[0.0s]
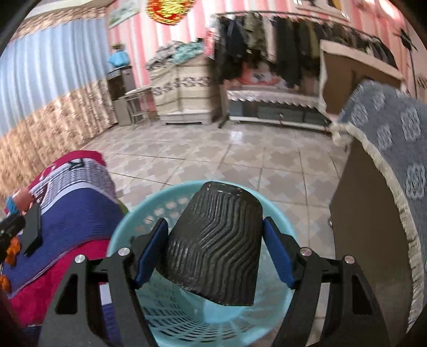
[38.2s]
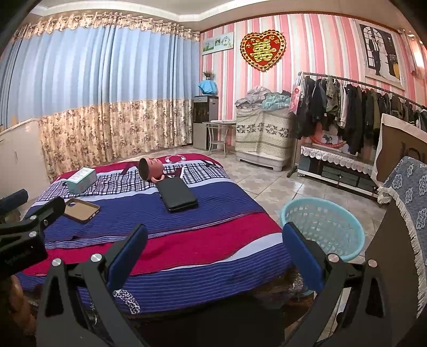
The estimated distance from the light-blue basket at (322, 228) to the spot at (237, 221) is 32.2 cm.
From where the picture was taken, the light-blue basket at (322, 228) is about 42.7 cm away.
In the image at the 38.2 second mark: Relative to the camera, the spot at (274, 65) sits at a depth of 201.5 cm.
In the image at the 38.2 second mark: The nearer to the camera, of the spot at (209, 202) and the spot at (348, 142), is the spot at (209, 202).
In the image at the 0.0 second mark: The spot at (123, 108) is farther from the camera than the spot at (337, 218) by 170.2 cm.
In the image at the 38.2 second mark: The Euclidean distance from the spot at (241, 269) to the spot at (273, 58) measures 277.1 cm.
